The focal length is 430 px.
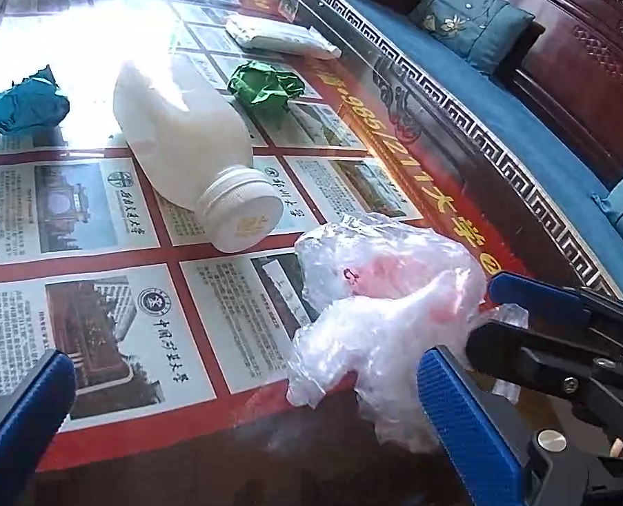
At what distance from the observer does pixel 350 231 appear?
20.3 cm

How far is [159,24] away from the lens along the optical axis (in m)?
0.40

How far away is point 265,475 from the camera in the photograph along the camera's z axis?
15.5cm

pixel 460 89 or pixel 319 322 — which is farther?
pixel 460 89

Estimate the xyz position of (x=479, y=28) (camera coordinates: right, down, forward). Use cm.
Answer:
(67.3, -83.1, 136.7)

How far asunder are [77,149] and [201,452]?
19.0cm

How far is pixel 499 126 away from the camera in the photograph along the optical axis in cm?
100.3

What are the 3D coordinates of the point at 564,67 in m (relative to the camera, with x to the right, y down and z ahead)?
(0.945, -0.641, 1.237)

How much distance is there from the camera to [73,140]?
22.9 cm

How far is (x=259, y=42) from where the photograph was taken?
430 mm

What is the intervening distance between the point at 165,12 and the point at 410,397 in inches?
19.41

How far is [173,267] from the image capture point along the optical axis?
0.664ft

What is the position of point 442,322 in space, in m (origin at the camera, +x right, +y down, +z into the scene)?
(0.053, 0.028, 0.163)

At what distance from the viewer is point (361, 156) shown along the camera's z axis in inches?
14.16

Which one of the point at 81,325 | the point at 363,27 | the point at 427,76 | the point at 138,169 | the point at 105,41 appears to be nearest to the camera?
the point at 81,325

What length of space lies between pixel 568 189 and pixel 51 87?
109.2 centimetres

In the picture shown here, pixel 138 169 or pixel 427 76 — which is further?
pixel 427 76

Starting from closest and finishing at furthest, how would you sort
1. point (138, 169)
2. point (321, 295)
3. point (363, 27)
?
1. point (321, 295)
2. point (138, 169)
3. point (363, 27)

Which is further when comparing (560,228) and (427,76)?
(427,76)

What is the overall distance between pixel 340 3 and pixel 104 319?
4.933ft

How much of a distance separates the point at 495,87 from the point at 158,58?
1413 millimetres

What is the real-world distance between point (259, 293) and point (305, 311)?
2.7 centimetres

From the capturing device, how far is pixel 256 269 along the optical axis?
22.5 cm
